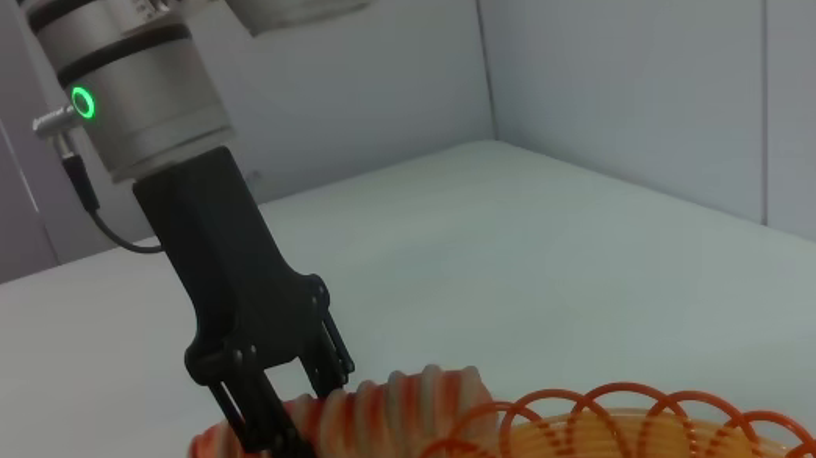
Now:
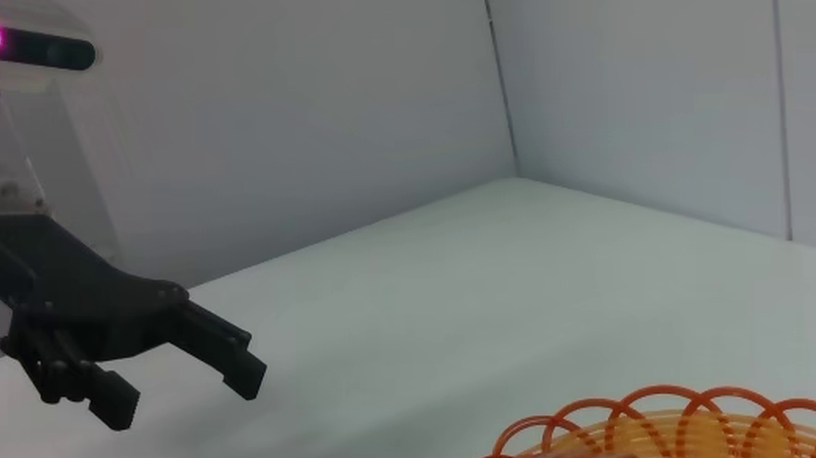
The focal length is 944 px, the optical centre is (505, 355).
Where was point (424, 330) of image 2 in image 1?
[388, 296]
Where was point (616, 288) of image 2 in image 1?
[588, 267]
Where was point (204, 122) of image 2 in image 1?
hidden
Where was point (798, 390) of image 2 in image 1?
[763, 391]
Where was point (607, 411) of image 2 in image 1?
[570, 404]
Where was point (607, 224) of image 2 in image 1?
[583, 197]
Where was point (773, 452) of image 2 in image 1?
out of view
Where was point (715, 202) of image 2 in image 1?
[694, 184]
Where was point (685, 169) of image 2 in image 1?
[667, 147]
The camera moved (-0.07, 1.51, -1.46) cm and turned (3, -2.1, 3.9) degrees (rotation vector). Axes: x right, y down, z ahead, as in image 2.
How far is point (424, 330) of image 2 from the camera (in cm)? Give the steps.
Same point in image 1: (388, 296)
Lens distortion: small
Corrected for the turn = (388, 296) rotated by (-3, 2.1, -3.9) degrees = (421, 352)
Parallax in y = 352 − 330 = 22 px
Pixels from centre = 352 − 355 = -3 px
Depth = (focal length × move down − pixels from centre × move ahead) / parallax = (944 × 1.51 − (-3) × (-1.46)) / 22 = (1425.44 − 4.38) / 22 = 1421.06 / 22 = 64.6 cm
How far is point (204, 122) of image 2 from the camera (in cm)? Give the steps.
Same point in image 1: hidden, so can't triangulate
Depth by eye ≈ 86.1 cm
